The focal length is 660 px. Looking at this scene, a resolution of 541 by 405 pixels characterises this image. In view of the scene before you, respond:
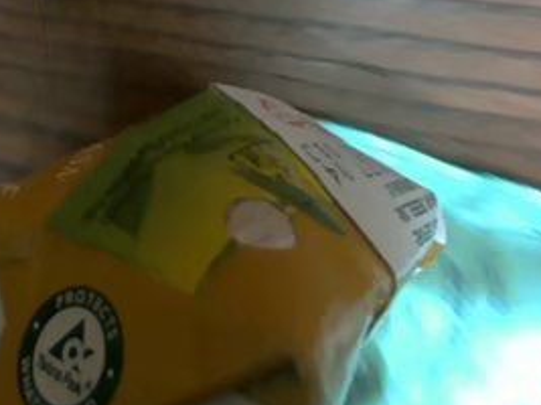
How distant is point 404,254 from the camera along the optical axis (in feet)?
0.266

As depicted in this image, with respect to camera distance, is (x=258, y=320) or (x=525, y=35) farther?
(x=525, y=35)

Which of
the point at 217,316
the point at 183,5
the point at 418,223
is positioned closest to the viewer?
the point at 217,316

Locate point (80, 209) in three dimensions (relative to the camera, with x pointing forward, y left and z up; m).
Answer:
(0.070, 0.021, -0.001)

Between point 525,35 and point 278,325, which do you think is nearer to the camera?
point 278,325

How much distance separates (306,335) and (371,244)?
1.8cm

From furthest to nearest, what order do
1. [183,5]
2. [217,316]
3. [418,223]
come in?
[183,5]
[418,223]
[217,316]

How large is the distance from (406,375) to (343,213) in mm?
60

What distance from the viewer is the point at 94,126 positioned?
0.131m

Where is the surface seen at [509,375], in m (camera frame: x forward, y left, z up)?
(0.132, -0.043, -0.032)

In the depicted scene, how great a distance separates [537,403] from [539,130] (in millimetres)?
53

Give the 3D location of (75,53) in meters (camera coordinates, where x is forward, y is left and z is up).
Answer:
(0.125, 0.038, 0.029)

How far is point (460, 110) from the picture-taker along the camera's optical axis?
138 mm

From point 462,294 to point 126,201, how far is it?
0.077 m

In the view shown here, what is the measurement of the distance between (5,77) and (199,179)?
70 millimetres

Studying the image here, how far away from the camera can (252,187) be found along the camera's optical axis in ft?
0.250

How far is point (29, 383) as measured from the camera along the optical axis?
62mm

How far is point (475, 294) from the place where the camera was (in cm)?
12.8

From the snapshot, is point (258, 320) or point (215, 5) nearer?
point (258, 320)

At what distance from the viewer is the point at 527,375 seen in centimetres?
13.3

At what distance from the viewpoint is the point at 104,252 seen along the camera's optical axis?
0.066 metres

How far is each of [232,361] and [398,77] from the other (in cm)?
8.8

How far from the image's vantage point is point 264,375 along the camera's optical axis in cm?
6.1
